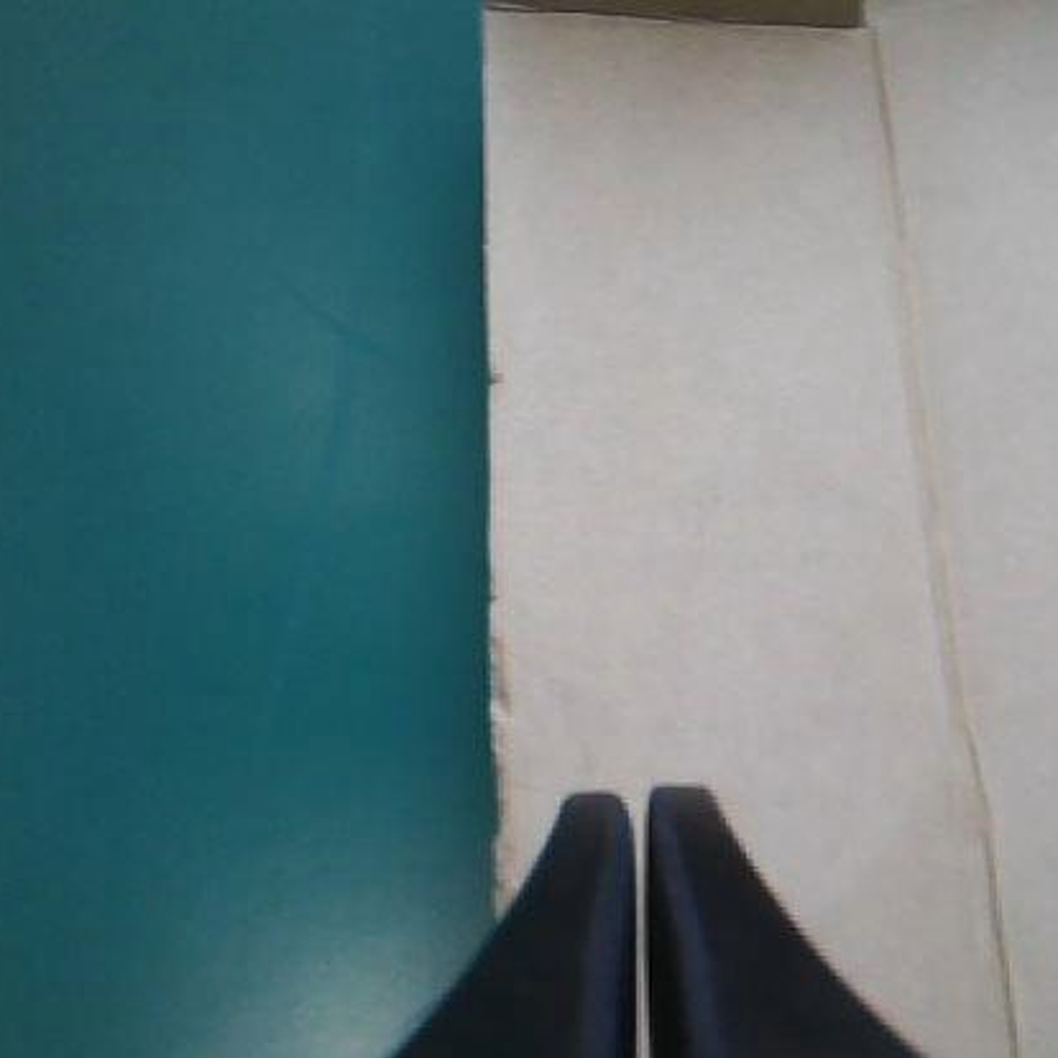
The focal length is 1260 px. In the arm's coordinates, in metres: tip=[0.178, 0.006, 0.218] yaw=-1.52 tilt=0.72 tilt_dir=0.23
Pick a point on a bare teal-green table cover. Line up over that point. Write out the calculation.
Bare teal-green table cover: at (126, 509)
Where the gripper would land: (754, 941)
Offset right in the picture ~ -0.151 m
Offset up in the picture ~ 0.108 m
Picture right, in the arm's axes = (cos(yaw), sin(yaw)) = (cos(-1.52), sin(-1.52)) = (0.051, -0.999)
Picture up, in the arm's axes = (-sin(yaw), cos(yaw)) = (0.999, 0.051)
Move = offset right * picture right + offset up * picture up = -0.151 * (0.051, -0.999) + 0.108 * (0.999, 0.051) = (0.100, 0.156) m
Goal = tip + move = (0.178, 0.006) + (0.100, 0.156) = (0.278, 0.162) m
Distance to move = sqrt(0.100**2 + 0.156**2) = 0.185 m
Already lined up (within 0.02 m)? 0.185 >= 0.02, so no
